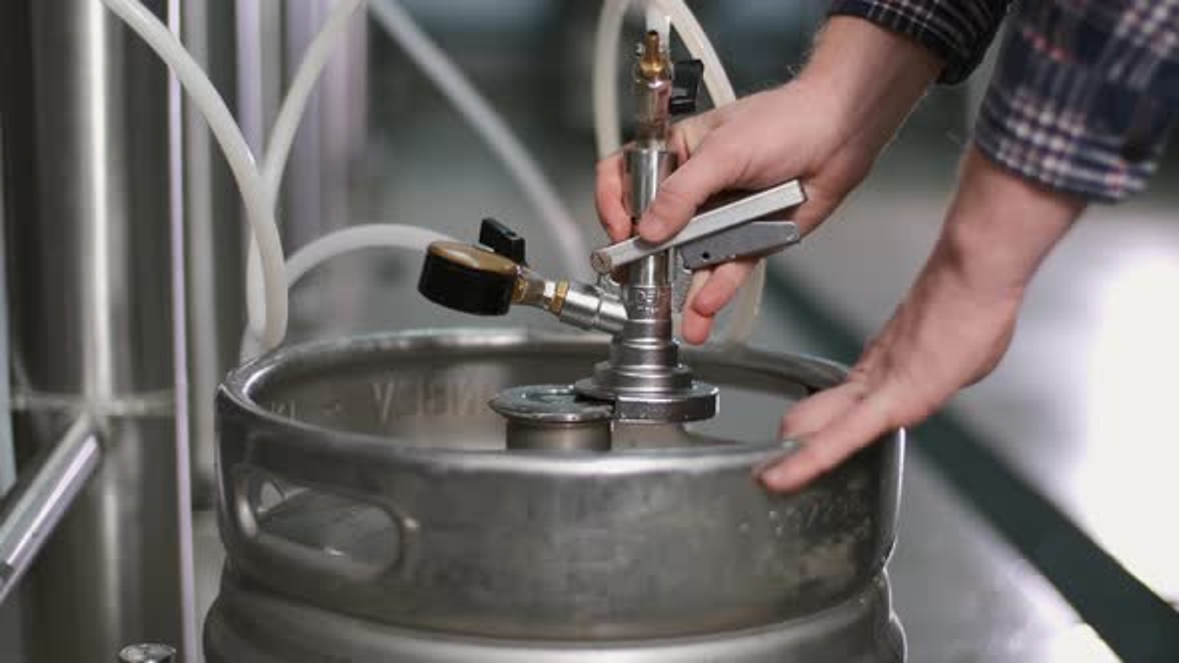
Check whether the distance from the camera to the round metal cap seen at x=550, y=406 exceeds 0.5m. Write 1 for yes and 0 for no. 1
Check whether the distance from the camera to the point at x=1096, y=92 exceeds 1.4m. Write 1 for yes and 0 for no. 0
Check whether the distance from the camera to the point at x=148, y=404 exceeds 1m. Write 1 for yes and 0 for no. 1
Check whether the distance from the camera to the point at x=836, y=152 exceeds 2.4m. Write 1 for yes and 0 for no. 0
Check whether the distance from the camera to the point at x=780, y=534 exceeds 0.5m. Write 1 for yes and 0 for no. 1
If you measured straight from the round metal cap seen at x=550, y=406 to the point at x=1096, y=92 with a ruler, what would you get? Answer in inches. 14.8in
